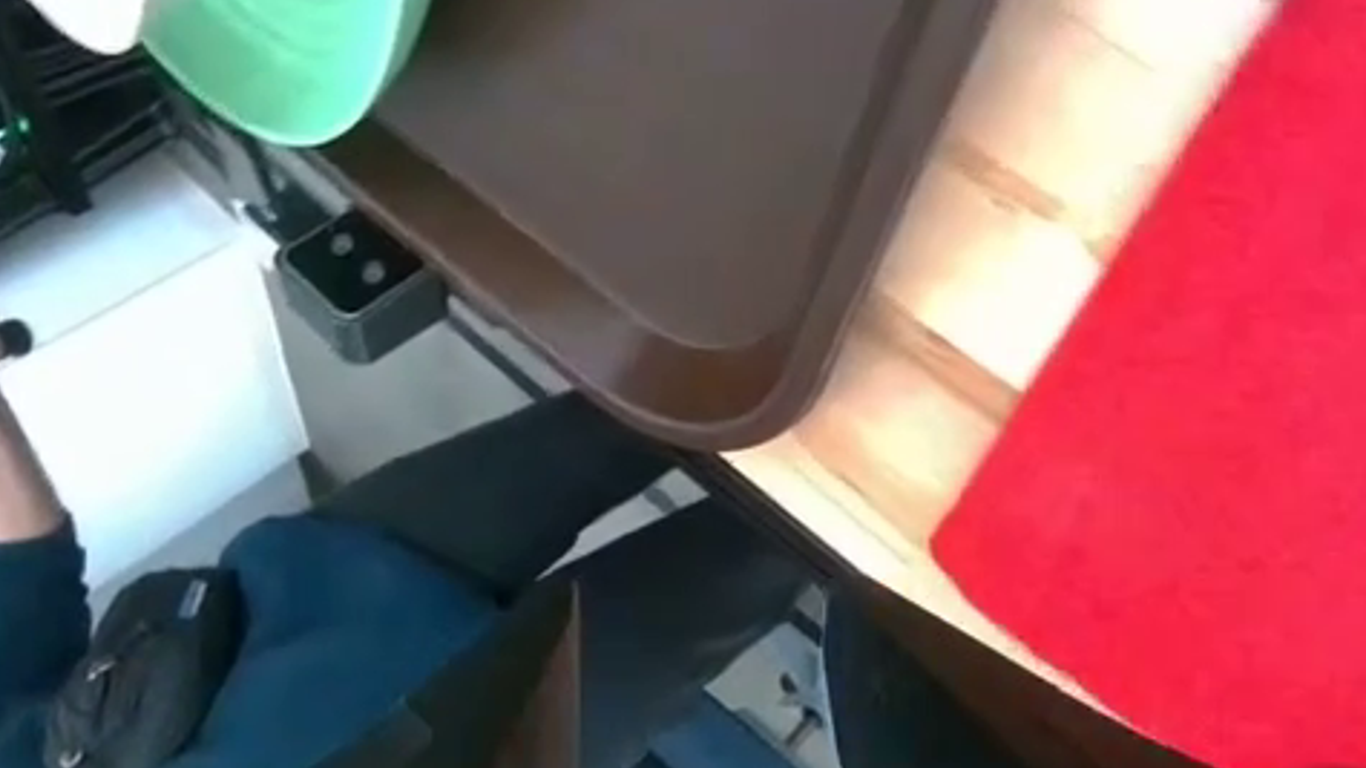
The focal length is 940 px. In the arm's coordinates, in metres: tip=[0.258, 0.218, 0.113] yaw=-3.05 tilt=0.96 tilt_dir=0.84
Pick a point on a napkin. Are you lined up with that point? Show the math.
Napkin: pixel (1284, 481)
Going straight down, the gripper lands at: (1176, 184)
Offset right in the picture ≈ 0.043 m
Offset up in the picture ≈ -0.041 m
Picture right, in the arm's axes = (cos(yaw), sin(yaw)) = (cos(-3.05), sin(-3.05)) = (-0.996, -0.091)
Picture up, in the arm's axes = (-sin(yaw), cos(yaw)) = (0.091, -0.996)
Move = offset right * picture right + offset up * picture up = 0.043 * (-0.996, -0.091) + (-0.041) * (0.091, -0.996) = (-0.047, 0.037) m
Goal = tip + move = (0.258, 0.218) + (-0.047, 0.037) = (0.211, 0.255) m
Length of the move = sqrt((-0.047)^2 + 0.037^2) = 0.060 m
Lined up (within 0.02 m)? 0.060 >= 0.02, so no
